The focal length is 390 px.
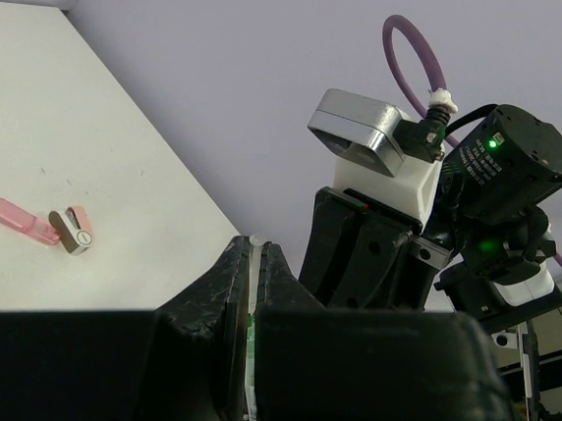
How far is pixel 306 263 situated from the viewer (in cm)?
22.1

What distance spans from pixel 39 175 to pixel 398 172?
20.02 inches

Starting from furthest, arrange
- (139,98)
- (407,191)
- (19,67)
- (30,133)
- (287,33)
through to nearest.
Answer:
(139,98) > (287,33) > (19,67) > (30,133) > (407,191)

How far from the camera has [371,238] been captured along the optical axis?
0.195 metres

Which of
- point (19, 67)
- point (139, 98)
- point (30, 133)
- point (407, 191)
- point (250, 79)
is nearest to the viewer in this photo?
point (407, 191)

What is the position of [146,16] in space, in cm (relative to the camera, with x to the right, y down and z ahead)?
(-26.3, -38.2, 74.2)

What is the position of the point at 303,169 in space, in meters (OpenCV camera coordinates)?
(0.044, -0.083, 0.782)

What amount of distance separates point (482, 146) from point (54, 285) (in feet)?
1.564

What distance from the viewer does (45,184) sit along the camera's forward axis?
0.521m

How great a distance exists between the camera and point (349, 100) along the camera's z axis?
0.184m

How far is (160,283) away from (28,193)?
22.1 cm

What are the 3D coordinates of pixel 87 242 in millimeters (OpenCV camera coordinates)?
(-253, 42, 497)

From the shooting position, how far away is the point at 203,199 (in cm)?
79.3

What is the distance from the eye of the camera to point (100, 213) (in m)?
0.570

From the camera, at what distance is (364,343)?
33mm

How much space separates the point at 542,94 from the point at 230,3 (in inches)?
21.78

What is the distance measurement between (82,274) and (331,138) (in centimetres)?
43.3

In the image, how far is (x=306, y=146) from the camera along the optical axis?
0.763 m

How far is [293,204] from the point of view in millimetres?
817

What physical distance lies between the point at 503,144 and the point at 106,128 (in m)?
0.639

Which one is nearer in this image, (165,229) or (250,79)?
(165,229)

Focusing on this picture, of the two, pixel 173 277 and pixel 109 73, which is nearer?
pixel 173 277

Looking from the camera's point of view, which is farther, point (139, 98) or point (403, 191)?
point (139, 98)
